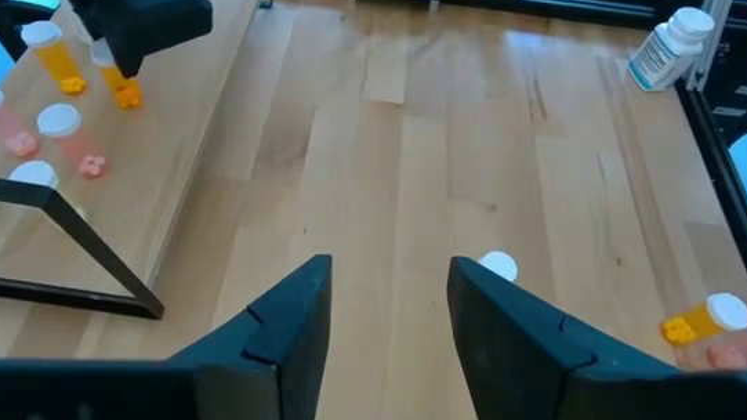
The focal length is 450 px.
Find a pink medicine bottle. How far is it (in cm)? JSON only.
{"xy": [58, 118], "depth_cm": 31.2}
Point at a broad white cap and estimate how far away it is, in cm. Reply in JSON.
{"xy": [726, 308], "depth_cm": 32.9}
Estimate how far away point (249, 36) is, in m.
0.529
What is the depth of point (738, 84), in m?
0.628
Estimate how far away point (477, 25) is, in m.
0.573
